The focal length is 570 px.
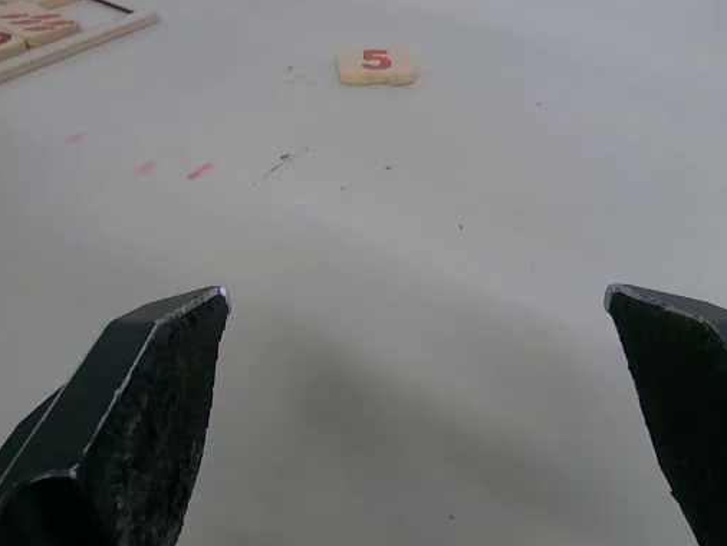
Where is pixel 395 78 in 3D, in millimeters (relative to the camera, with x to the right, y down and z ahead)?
(15, -89, 254)

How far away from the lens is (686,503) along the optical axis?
78mm

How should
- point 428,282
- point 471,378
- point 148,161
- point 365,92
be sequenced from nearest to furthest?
point 471,378 → point 428,282 → point 148,161 → point 365,92

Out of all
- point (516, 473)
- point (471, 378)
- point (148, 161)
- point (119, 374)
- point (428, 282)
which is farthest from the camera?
point (148, 161)

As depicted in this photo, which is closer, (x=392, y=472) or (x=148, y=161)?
(x=392, y=472)

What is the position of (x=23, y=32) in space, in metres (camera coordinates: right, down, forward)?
(-0.159, -0.112, 0.257)

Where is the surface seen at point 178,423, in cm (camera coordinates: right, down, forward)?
(-2.6, 2.1, 7.7)

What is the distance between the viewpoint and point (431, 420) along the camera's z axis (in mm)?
128

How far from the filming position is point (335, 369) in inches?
5.42

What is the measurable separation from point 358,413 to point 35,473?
0.267 feet

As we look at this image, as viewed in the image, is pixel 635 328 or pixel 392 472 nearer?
pixel 635 328

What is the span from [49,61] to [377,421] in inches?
9.02

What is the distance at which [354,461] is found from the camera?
0.119 metres

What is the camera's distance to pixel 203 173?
0.646 feet

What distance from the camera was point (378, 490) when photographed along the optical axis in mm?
114

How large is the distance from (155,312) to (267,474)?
4.7 cm

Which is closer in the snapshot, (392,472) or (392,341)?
(392,472)

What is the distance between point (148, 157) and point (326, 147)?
6.5cm

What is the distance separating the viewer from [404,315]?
0.502 ft

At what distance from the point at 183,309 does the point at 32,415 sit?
0.087ft

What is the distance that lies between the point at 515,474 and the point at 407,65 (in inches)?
8.06

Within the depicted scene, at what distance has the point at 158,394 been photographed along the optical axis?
71 millimetres

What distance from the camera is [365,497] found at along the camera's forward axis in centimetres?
11.2
